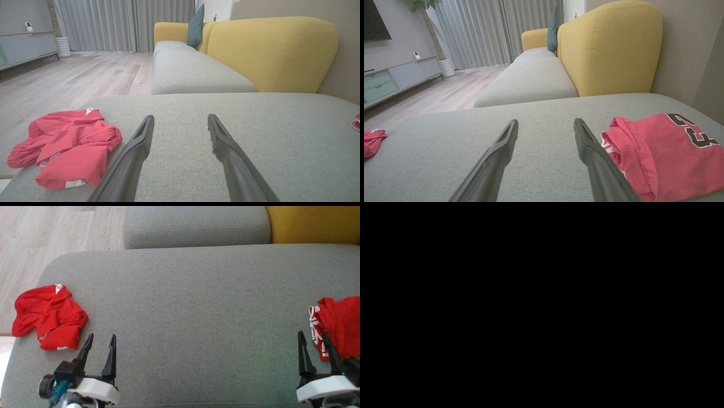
> Distance, the spot at pixel x=255, y=138 to the spot at pixel x=174, y=191 (cm)?
20.2 cm
> Along the viewing direction, how far away is the spot at pixel x=118, y=141 (cm)?
25.9 cm
> Distance from camera to the spot at pixel x=107, y=114 minus distance to the spot at pixel x=71, y=173: what is it (cm)?
18.8 cm
> If you measured straight from the spot at pixel x=118, y=141 to the spot at pixel x=71, y=173 with a ruler, what would you get (cm)?
8.7 cm
> From the spot at pixel x=55, y=159, how far is the spot at pixel x=107, y=114 (cm)?
19.0 cm
